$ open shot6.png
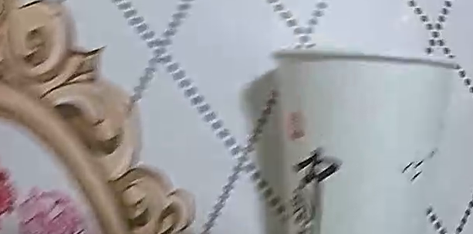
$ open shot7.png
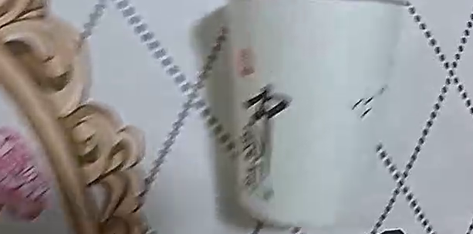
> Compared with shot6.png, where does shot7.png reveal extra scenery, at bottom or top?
bottom
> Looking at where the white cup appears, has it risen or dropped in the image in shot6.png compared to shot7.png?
dropped
